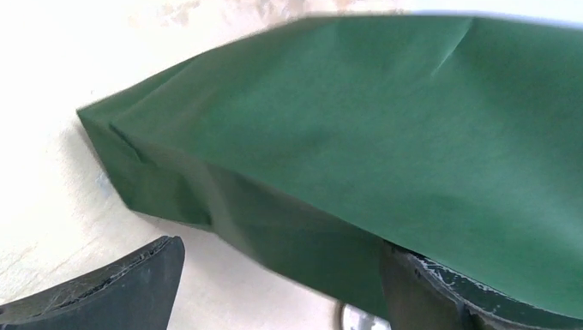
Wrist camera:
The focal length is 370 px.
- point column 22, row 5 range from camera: 0.241 m.
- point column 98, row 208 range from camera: 0.259 m.
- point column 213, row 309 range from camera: 0.314 m.
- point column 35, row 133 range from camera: 0.238 m.
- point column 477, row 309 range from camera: 0.073 m.
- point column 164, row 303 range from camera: 0.127 m.
